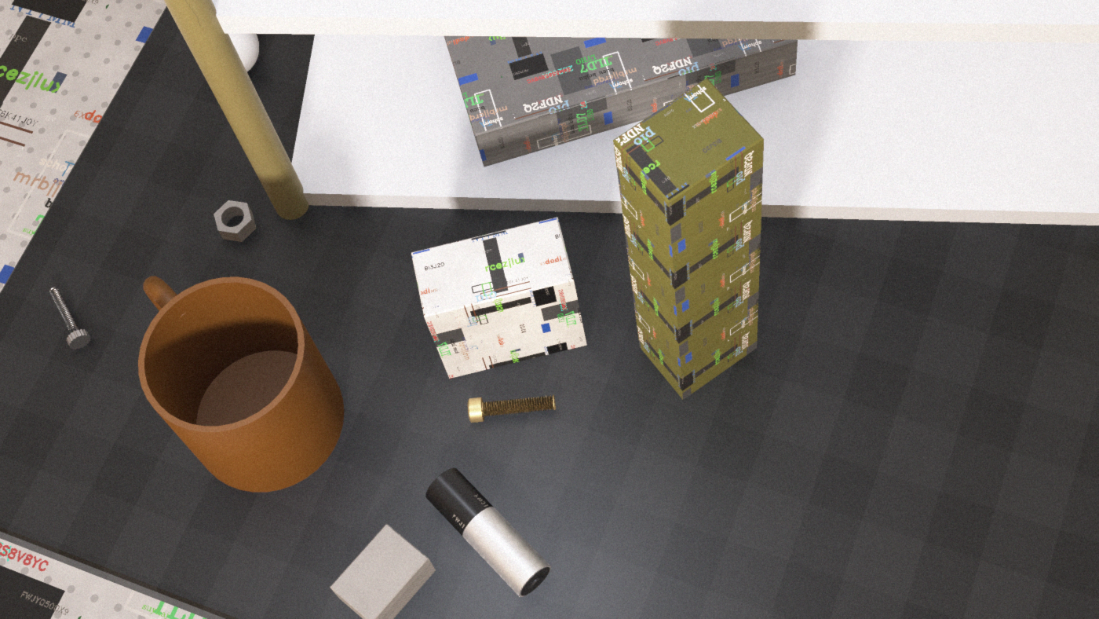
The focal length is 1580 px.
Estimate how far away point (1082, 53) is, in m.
0.850
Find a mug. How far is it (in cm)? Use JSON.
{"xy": [235, 375], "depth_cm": 83.0}
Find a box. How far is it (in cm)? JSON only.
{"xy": [499, 298], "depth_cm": 75.3}
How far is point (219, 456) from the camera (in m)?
0.760
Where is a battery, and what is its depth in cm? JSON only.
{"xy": [487, 532], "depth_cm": 76.1}
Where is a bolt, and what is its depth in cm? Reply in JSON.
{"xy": [76, 334], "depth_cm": 84.2}
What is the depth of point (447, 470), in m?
0.778
